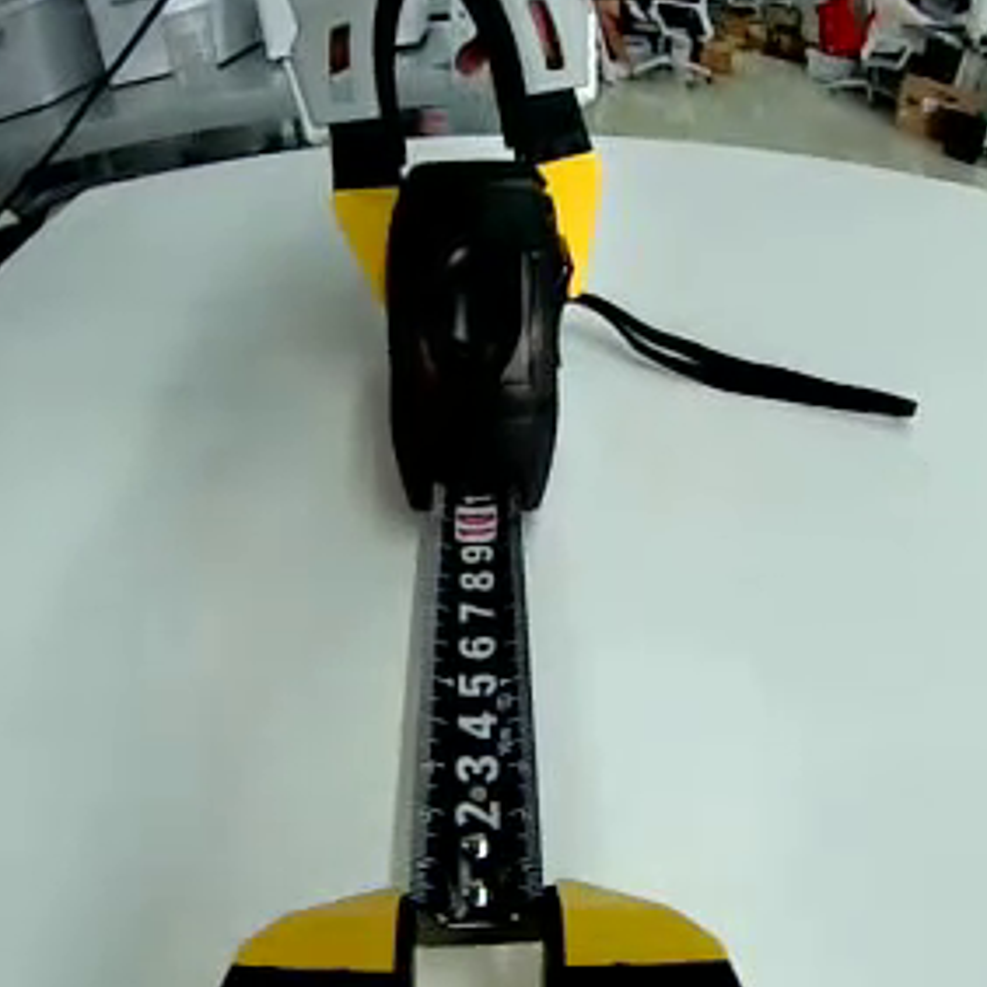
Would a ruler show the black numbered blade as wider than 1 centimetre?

Yes.

